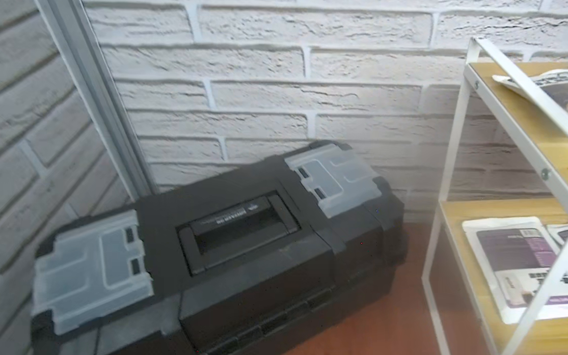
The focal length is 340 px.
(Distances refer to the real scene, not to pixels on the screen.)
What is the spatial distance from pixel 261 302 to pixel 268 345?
0.254 feet

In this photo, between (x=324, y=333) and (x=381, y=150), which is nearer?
(x=324, y=333)

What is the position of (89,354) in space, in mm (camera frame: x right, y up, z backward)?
(-165, -146, -329)

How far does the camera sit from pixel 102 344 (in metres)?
0.334

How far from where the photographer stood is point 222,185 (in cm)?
47.8

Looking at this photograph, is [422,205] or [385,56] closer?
[385,56]

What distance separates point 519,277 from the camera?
312 mm

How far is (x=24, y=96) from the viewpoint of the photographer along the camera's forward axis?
426mm

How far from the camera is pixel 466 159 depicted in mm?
538

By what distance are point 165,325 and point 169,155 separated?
36.5 centimetres

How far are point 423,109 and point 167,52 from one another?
1.263 feet

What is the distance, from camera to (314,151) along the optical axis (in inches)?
19.94

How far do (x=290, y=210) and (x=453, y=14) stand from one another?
32.0cm

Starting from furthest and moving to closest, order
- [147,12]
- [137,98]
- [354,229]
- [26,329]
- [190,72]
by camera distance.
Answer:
[137,98] → [190,72] → [147,12] → [26,329] → [354,229]

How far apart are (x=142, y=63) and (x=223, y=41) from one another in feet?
0.428

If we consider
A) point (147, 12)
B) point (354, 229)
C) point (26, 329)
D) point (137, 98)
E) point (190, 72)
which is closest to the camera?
point (354, 229)

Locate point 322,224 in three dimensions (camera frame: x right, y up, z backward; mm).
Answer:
(47, -52, -398)

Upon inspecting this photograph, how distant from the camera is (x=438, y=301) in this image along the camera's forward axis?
0.488 m

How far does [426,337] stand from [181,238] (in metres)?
0.350

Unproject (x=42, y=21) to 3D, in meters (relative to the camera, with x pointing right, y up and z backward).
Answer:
(-0.255, 0.157, -0.443)

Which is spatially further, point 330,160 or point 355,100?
point 355,100

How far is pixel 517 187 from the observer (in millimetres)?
547

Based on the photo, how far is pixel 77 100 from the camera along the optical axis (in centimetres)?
48.8
